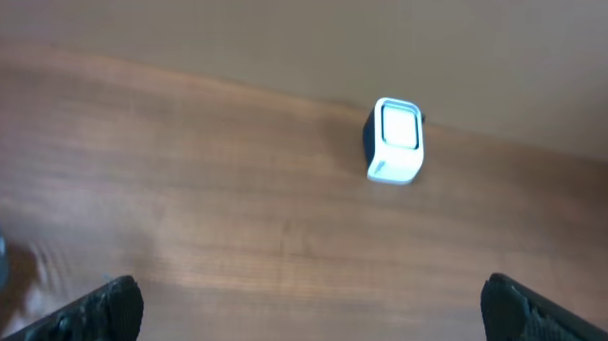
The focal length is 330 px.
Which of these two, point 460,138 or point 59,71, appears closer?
point 59,71

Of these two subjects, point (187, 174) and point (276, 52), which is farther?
point (276, 52)

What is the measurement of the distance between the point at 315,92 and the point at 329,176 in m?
0.201

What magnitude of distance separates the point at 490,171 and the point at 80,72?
76.0cm

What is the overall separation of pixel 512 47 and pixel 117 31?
0.675 meters

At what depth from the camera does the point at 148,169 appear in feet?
1.539

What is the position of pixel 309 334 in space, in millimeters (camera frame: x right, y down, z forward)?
(6, 196, 392)

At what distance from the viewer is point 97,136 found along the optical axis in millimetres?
480

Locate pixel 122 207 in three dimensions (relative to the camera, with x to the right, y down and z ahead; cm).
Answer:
(-23.2, 4.8, 42.8)

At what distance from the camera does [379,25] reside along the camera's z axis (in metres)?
0.543

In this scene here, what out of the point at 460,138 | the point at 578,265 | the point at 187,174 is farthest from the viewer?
the point at 460,138

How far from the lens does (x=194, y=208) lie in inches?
17.77

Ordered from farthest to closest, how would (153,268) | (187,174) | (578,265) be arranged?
1. (578,265)
2. (187,174)
3. (153,268)

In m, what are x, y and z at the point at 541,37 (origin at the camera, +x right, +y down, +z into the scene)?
(0.409, -0.230, 0.557)

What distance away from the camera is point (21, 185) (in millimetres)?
414

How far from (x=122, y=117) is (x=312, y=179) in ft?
0.998

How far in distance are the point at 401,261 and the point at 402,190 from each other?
0.435 ft

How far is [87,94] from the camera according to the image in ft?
1.698

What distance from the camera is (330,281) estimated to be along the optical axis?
43.8 cm

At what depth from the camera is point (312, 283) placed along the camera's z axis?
430 mm

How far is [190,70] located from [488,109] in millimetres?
607

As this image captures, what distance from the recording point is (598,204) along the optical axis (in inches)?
26.70

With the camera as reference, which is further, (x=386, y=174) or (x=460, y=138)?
(x=460, y=138)
